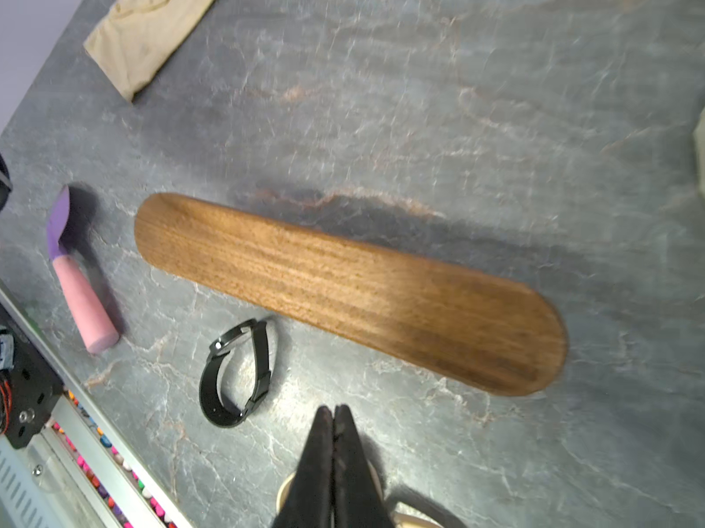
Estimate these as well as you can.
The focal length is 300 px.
1. At what distance from the camera does point (x=238, y=436) appear in mm? Digits only.
238
2. I want to know how far point (x=167, y=495) is from point (x=238, y=436). Give it in mm. Digits only.
81
3. How far off is point (x=522, y=443) from whoever took this picture in mm? Digits only.
201
